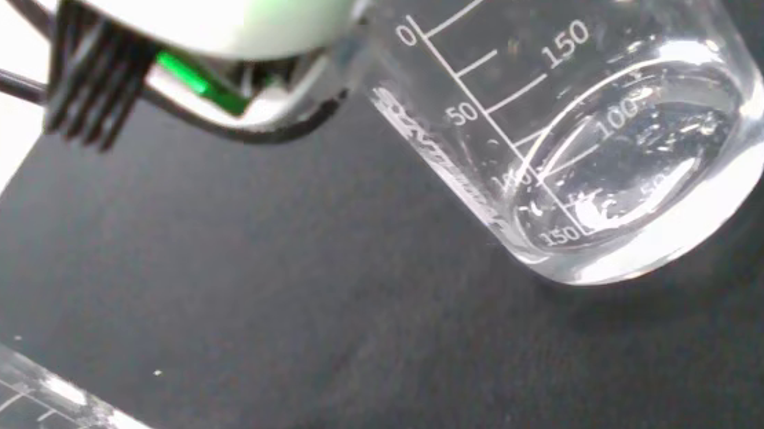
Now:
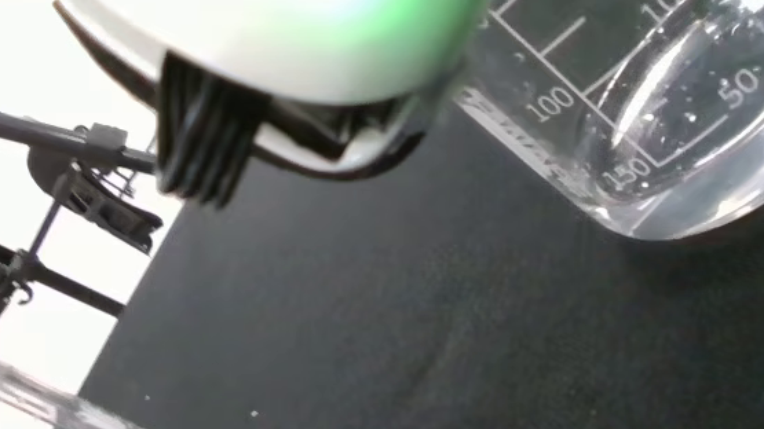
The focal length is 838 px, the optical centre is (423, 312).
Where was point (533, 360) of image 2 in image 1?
[453, 365]
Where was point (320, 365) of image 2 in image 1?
[231, 335]
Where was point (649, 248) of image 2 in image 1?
[558, 286]
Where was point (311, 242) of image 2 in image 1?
[213, 209]
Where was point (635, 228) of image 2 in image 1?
[550, 273]
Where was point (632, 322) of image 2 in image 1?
[542, 347]
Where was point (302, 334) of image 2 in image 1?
[208, 302]
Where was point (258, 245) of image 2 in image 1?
[146, 198]
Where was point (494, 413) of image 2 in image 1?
[417, 406]
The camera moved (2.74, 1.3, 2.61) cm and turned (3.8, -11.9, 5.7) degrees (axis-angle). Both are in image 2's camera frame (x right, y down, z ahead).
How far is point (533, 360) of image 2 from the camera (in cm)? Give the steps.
In image 1: (453, 365)
Lens distortion: small
Without the rotation = (453, 365) rotated by (-3.8, 11.9, -5.7) degrees = (640, 411)
Disparity in x = 640 − 533 = 107 px
Pixels from centre = 640 − 423 = 217 px
Depth = (focal length × move right − pixels from centre × move ahead) ÷ disparity = (838 × 2.74 − 217 × 2.61) ÷ 107 = (2296.12 − 566.37) ÷ 107 = 1729.75 ÷ 107 = 16.2 cm
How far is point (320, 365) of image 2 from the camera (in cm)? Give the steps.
In image 1: (231, 335)
Lens distortion: small
Without the rotation = (231, 335) rotated by (-3.8, 11.9, -5.7) degrees = (414, 400)
Disparity in x = 414 − 320 = 94 px
Pixels from centre = 414 − 423 = -9 px
Depth = (focal length × move right − pixels from centre × move ahead) ÷ disparity = (838 × 2.74 − (-9) × 2.61) ÷ 94 = (2296.12 − (-23.49)) ÷ 94 = 2319.61 ÷ 94 = 24.7 cm
